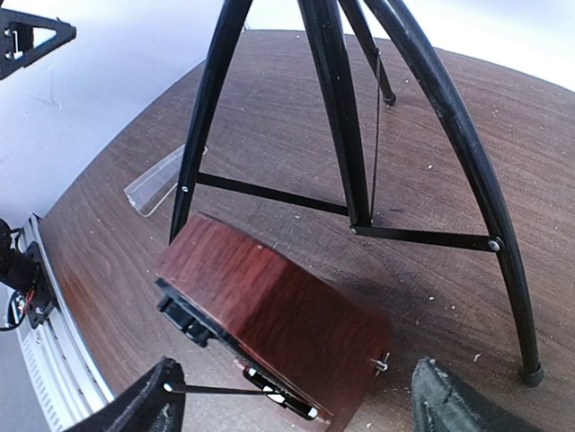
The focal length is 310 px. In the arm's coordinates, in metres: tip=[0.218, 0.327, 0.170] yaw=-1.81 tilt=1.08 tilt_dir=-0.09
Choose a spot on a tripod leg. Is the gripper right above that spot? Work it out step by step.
Tripod leg: pixel (190, 162)
Where the gripper would land: (298, 378)
Error right in the image ≈ -0.070 m
Error up in the image ≈ 0.128 m
Image right, in the arm's axes = (cos(yaw), sin(yaw)) = (cos(-1.81), sin(-1.81)) = (-0.237, -0.972)
Image up, in the arm's axes = (-sin(yaw), cos(yaw)) = (0.972, -0.237)
Move = error right × image right + error up × image up = -0.070 × (-0.237, -0.972) + 0.128 × (0.972, -0.237) = (0.141, 0.038) m
Target = tip + move = (0.218, 0.327) + (0.141, 0.038) = (0.359, 0.365) m
Length of the move = √(0.141² + 0.038²) = 0.146 m
Lined up (within 0.02 m)? 0.146 ≥ 0.02, so no
